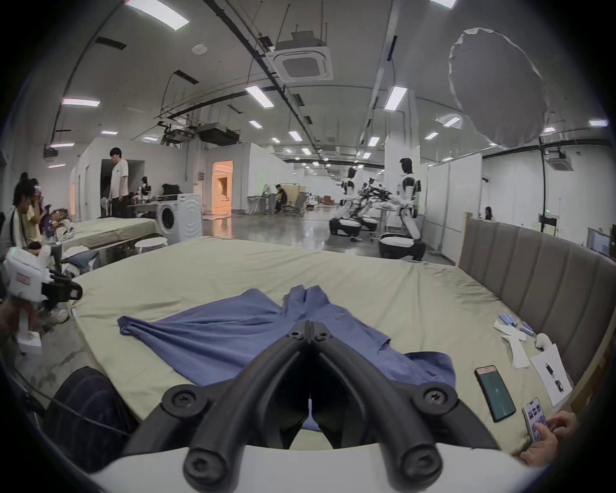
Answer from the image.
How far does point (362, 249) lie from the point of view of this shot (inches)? Roughly 122.6 in.
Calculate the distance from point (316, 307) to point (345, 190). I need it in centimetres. 378.9 cm or so.
